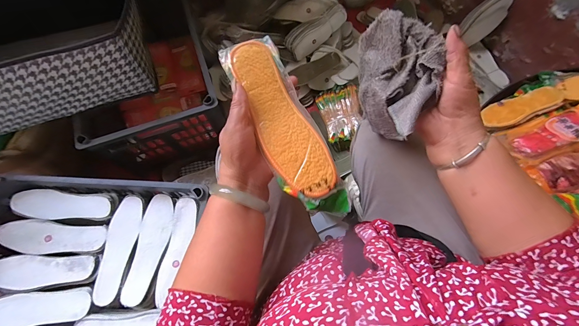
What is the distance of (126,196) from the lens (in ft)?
2.123

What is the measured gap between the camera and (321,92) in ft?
2.995

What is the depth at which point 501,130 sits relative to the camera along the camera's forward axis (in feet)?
1.893

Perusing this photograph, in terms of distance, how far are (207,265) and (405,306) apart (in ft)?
0.603

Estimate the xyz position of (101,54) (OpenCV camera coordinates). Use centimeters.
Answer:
(-37.1, -21.5, 53.8)

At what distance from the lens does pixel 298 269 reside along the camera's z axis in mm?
315

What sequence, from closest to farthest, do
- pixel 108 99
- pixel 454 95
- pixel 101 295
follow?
pixel 454 95 → pixel 101 295 → pixel 108 99

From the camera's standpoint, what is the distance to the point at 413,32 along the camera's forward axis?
0.307 metres

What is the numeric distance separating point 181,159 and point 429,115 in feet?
2.340

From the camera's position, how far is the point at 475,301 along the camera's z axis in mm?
192

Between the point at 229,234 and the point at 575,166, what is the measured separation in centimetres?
64.4

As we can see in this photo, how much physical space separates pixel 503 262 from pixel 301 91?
76.3cm

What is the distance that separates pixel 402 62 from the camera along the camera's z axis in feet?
1.046

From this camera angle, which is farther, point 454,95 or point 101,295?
point 101,295

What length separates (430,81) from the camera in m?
0.300

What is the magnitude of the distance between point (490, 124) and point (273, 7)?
80.7cm

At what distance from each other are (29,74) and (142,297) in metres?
0.483

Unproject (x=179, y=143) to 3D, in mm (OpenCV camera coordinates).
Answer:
(-319, -57, 786)

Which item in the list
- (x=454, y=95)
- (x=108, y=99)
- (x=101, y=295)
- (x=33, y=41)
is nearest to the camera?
(x=454, y=95)

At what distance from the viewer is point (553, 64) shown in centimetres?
85.9

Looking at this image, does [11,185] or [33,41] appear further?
[33,41]

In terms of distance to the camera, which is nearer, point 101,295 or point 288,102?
point 288,102

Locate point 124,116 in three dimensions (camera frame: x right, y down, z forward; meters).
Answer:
(-0.529, -0.150, 0.873)
